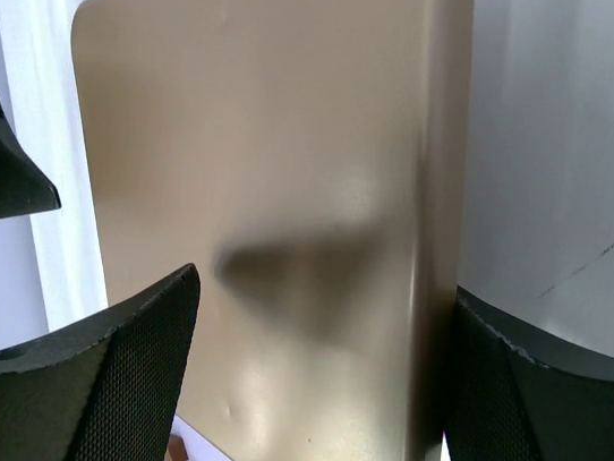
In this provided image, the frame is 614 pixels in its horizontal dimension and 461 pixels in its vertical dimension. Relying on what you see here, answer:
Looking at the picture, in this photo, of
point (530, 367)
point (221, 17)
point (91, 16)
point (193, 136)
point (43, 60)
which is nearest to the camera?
point (530, 367)

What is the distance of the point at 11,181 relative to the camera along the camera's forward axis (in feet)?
0.832

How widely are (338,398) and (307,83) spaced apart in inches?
3.30

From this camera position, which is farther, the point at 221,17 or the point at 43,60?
the point at 43,60

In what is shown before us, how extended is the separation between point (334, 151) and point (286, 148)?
0.016m

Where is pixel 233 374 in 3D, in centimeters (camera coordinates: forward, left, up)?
(15.5, 2.5, -5.0)

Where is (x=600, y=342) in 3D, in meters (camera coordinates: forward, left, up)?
(0.127, -0.086, -0.033)

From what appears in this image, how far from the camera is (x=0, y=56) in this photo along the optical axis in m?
0.643

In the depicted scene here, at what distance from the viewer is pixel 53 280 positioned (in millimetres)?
672

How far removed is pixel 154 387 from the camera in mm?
119

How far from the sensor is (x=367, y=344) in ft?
0.365

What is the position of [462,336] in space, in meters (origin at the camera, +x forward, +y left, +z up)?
(0.113, -0.040, -0.027)

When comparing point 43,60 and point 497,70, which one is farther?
point 43,60

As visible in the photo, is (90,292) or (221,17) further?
(90,292)

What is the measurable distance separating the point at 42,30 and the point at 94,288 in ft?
0.943

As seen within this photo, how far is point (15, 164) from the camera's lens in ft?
0.819

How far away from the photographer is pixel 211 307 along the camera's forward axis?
15.6 cm

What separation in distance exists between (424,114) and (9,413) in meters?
0.086

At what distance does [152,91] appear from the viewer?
15.7cm

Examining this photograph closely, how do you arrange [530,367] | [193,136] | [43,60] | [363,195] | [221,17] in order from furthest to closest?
1. [43,60]
2. [193,136]
3. [221,17]
4. [363,195]
5. [530,367]

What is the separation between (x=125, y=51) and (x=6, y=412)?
14.2cm

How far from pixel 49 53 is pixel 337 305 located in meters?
0.499

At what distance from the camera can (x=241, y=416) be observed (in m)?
0.157
